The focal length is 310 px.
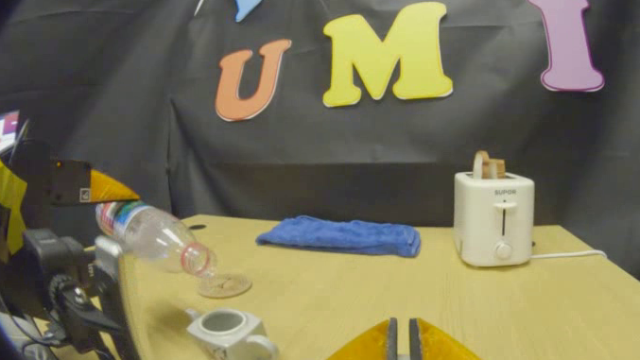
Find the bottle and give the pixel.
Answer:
[152,234]

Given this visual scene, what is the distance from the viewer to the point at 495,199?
0.411 m

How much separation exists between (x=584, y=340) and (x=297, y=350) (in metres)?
0.311

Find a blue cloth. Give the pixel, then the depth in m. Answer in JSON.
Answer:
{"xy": [339, 233], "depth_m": 0.665}

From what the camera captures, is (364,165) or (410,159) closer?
(410,159)

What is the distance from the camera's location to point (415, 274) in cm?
45.2

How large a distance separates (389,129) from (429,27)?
12.90 inches

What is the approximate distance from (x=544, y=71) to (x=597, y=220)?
0.424 meters

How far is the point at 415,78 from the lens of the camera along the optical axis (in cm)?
68.0

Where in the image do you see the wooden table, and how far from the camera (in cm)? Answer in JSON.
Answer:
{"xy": [557, 315], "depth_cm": 24.1}

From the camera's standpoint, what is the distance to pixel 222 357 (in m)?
0.215

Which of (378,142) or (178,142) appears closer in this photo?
(378,142)

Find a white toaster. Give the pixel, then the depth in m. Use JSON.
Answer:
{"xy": [493, 217], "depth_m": 0.415}

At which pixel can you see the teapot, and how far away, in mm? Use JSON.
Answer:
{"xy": [231, 335], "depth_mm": 222}

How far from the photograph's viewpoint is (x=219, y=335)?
22.0cm

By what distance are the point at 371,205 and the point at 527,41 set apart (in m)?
0.615

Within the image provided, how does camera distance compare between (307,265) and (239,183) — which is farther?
(239,183)

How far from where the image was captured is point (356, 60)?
77.0cm

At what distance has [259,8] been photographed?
3.268 feet

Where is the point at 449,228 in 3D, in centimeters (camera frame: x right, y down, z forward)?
(31.9, 13.8, 69.1)

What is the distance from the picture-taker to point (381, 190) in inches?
29.66

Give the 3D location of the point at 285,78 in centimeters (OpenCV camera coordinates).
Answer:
(-12.6, -35.6, 90.3)
